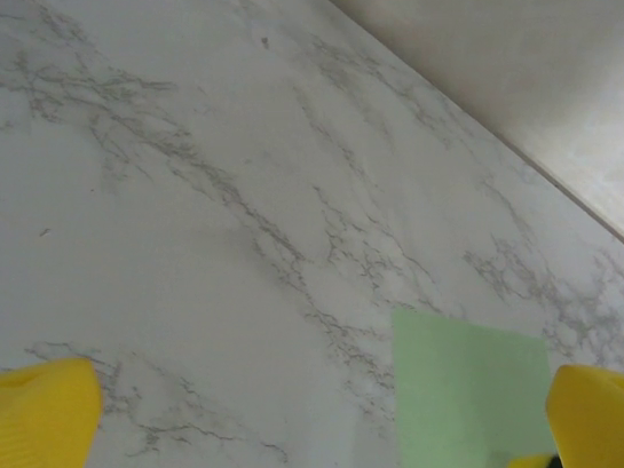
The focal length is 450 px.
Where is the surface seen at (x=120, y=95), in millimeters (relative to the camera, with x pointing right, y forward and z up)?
(-103, 243, 74)

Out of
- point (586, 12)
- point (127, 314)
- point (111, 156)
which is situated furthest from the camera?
point (586, 12)

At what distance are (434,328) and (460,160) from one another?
176 millimetres

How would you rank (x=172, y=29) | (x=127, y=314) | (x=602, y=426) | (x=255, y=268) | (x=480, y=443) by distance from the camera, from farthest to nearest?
(x=480, y=443)
(x=172, y=29)
(x=255, y=268)
(x=127, y=314)
(x=602, y=426)

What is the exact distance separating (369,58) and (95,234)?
0.277 m

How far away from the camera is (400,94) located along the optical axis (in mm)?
398

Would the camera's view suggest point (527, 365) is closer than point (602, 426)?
No

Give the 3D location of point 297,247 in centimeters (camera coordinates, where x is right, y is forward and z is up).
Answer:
(-0.9, 27.7, -0.9)

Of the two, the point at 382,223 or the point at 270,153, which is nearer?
the point at 270,153

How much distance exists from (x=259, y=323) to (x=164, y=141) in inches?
4.45

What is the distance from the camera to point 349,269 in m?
0.297

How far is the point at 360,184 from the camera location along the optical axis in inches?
12.96

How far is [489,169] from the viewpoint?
1.465 ft

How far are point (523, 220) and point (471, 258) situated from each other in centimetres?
11.5

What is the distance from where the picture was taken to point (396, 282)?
318 millimetres

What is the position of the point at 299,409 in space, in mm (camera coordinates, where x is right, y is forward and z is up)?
(-7, 242, -96)

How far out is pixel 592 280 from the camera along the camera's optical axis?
1.654 feet

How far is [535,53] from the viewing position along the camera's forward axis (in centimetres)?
39.8

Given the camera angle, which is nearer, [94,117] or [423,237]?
[94,117]

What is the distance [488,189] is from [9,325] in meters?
0.396

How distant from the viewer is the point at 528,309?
16.03 inches

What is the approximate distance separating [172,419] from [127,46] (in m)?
0.202

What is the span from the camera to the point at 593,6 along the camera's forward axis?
1.163ft
